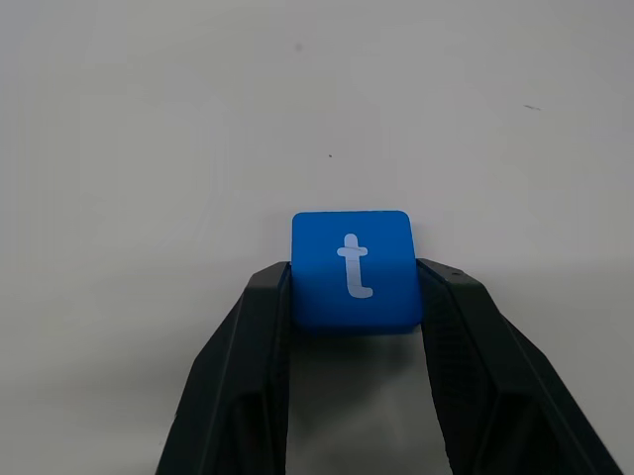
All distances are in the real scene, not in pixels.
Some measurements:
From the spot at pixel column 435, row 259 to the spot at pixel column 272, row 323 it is 2.6 inches.
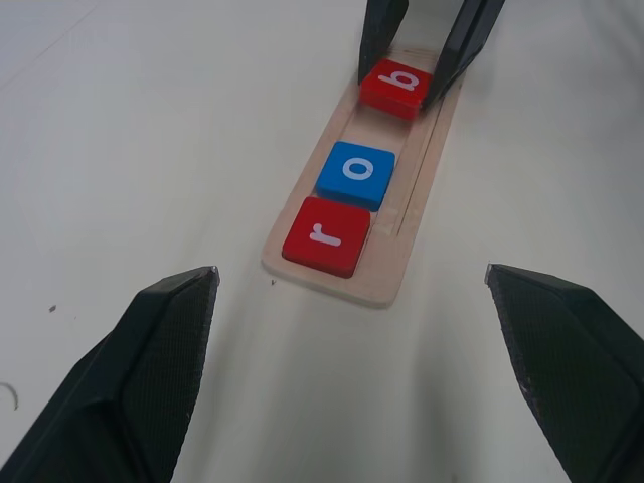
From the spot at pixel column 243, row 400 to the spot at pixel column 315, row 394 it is 1.0 inches.
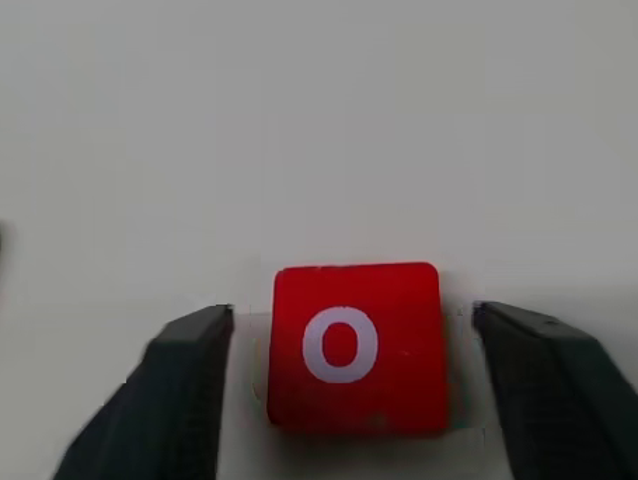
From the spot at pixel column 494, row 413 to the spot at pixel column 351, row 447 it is 1.2 inches.
